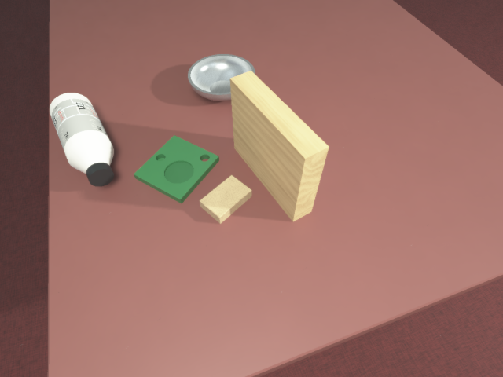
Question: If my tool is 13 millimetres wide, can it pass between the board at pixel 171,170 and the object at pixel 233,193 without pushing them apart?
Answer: Yes

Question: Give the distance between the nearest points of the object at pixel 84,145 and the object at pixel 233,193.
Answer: 115 millimetres

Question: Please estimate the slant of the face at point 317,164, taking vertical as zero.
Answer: 0°

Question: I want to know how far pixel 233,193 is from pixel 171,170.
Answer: 96 millimetres

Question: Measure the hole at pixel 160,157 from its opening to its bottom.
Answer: 8 millimetres

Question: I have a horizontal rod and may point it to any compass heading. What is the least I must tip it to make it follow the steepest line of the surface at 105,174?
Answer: 90°

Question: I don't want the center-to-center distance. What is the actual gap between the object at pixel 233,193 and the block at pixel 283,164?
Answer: 23 millimetres

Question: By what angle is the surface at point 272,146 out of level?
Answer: 90°

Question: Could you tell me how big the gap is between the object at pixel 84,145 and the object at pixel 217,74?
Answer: 146 millimetres

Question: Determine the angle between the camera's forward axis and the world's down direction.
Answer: 36°

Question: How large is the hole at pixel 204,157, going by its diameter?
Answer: 13 millimetres

